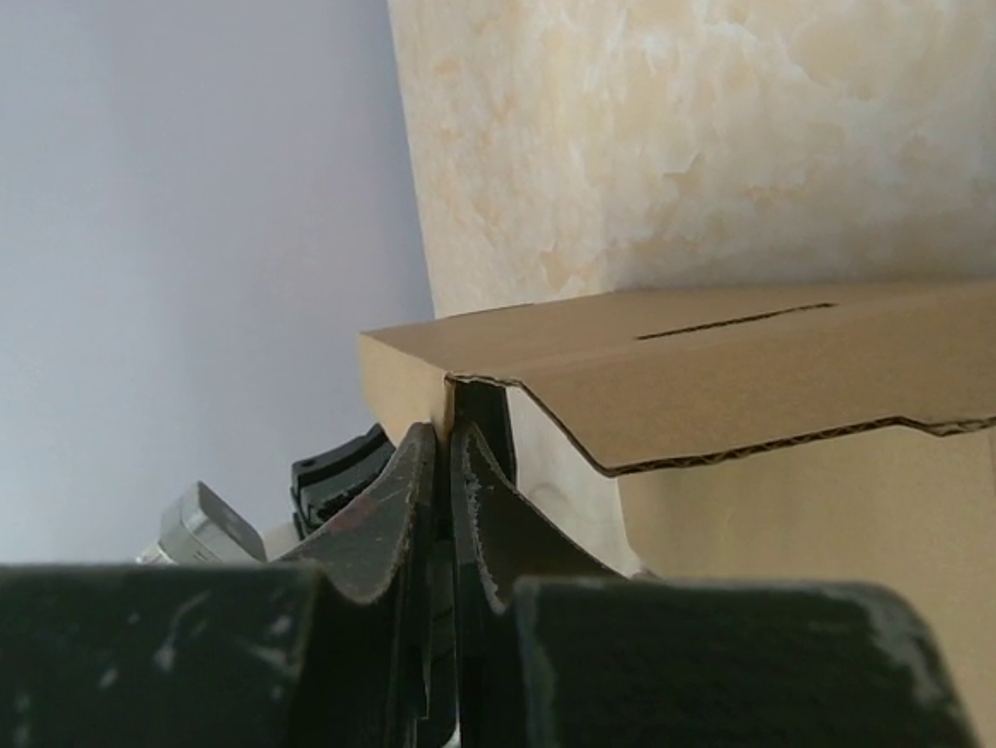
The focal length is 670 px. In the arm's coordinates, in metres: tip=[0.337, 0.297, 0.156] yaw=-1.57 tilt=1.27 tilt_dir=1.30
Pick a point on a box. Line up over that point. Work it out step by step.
Box: at (813, 431)
Spot straight below the gripper: (925, 331)
Gap right in the picture ≈ 0.042 m (measured parallel to the ground, though from here the point appears left of the landing spot)
Gap up in the picture ≈ 0.022 m (measured parallel to the ground, though from here the point appears below the landing spot)
Picture right, in the arm's axes = (cos(yaw), sin(yaw)) = (cos(-1.57), sin(-1.57)) = (0.001, -1.000)
Picture up, in the arm's axes = (-sin(yaw), cos(yaw)) = (1.000, 0.001)
Move = gap right · picture right + gap up · picture up = 0.042 · (0.001, -1.000) + 0.022 · (1.000, 0.001) = (0.022, -0.042) m
Goal = tip + move = (0.337, 0.297) + (0.022, -0.042) = (0.359, 0.255) m
Distance to move = √(0.022² + (-0.042)²) = 0.047 m
Lined up before the move (within 0.02 m)? 0.047 ≥ 0.02, so no
